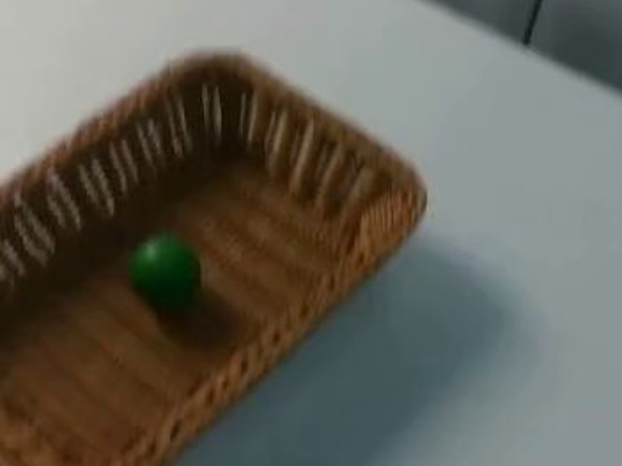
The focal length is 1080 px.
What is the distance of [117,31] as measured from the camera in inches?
31.92

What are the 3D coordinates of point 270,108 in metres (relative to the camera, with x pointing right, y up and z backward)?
(-0.026, 0.080, -0.697)

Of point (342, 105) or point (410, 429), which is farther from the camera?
point (342, 105)

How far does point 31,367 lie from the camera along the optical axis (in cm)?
62.3

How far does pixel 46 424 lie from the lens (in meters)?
0.60

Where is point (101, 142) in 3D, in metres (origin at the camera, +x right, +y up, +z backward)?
(-0.127, 0.055, -0.656)

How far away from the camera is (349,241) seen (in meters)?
0.69

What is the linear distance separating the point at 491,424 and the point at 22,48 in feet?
1.41

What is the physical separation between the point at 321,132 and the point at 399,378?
16.2 cm

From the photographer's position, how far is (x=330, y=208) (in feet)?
2.31

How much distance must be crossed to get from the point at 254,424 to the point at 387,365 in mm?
90

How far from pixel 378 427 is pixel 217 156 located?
222mm

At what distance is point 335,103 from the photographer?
78.5 centimetres

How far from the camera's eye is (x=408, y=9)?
854 mm

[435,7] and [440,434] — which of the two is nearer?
[440,434]

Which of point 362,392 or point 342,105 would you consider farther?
point 342,105

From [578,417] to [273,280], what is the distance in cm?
20.1

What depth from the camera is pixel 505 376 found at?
2.143 feet

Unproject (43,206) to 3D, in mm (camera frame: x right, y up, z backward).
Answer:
(-159, 16, -640)

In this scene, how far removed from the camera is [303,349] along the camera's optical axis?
65.1cm

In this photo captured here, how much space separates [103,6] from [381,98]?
0.22 metres
